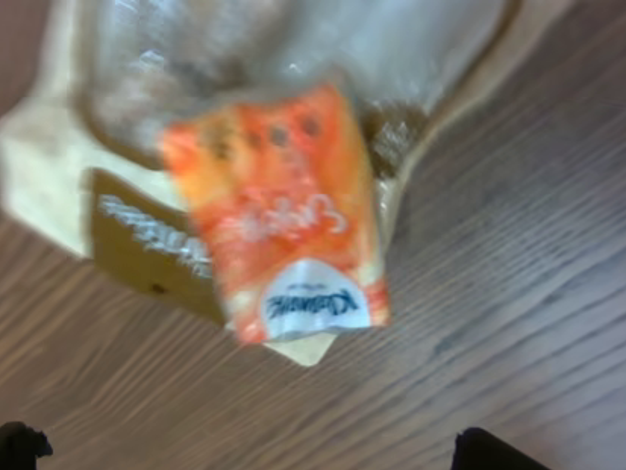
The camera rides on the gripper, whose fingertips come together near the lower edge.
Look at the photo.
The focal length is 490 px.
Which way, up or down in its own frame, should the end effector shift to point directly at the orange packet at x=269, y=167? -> up
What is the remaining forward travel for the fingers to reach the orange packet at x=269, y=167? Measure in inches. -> 2.4
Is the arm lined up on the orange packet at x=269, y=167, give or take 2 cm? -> no
